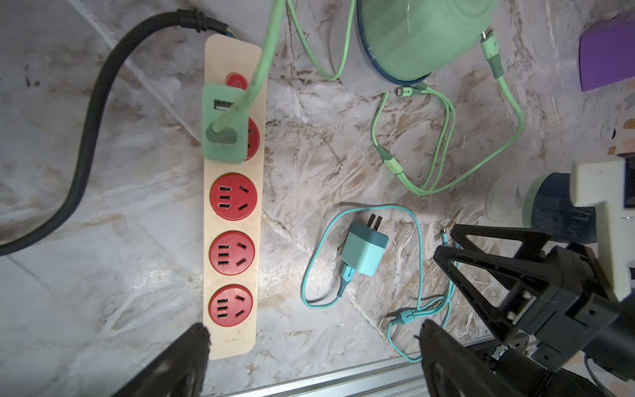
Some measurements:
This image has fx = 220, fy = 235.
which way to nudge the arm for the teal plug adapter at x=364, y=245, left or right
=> Right, as far as I can tell.
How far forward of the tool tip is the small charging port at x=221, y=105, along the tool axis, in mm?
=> The small charging port at x=221, y=105: 76 mm.
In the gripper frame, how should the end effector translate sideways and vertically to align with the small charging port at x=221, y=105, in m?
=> It's 0.053 m to the left and 0.079 m up.
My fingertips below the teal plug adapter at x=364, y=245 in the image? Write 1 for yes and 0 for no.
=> 1.
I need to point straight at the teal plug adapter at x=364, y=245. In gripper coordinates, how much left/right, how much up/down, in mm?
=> The sideways and vertical offset from the gripper's axis to the teal plug adapter at x=364, y=245 is 53 mm to the right and 50 mm down.
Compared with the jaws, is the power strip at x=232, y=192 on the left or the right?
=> My answer: left.
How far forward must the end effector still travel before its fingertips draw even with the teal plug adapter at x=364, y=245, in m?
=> Around 0.125 m to go.
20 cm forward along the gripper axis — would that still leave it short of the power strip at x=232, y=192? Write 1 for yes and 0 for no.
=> 0
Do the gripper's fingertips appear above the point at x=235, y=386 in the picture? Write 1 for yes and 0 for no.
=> 1.
